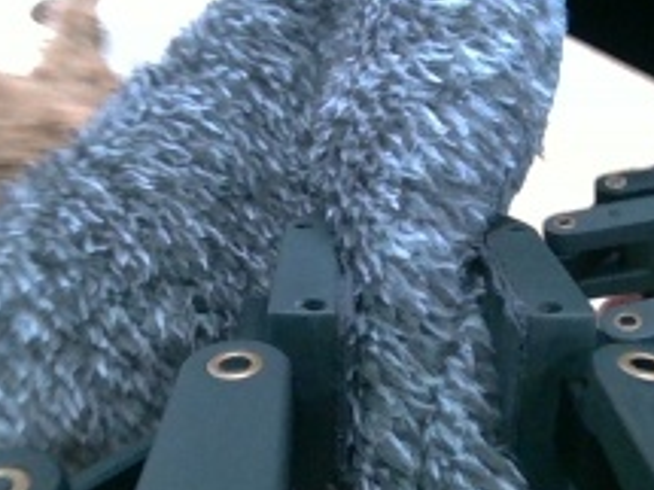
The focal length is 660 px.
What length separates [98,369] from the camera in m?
0.101

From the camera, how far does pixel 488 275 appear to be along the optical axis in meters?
0.092

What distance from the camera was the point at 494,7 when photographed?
0.100 m

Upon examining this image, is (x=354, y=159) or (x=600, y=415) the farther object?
(x=354, y=159)

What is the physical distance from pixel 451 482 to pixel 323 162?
0.172 feet

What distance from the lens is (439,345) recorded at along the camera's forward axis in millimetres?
88

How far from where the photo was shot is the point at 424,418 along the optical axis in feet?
0.274

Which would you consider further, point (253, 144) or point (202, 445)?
point (253, 144)

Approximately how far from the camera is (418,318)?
9.0 centimetres

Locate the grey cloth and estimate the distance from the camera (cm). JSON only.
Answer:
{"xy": [327, 126], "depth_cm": 10.8}

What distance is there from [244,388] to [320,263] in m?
0.027

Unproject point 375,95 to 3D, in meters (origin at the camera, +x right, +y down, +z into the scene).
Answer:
(0.008, -0.023, 0.102)

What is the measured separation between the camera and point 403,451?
0.269 ft

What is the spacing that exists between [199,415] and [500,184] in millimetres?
58

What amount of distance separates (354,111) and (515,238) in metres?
0.032

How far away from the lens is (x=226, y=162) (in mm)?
110

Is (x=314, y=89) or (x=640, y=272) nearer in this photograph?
(x=314, y=89)

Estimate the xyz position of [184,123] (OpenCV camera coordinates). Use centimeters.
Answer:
(-2.4, -2.0, 11.2)
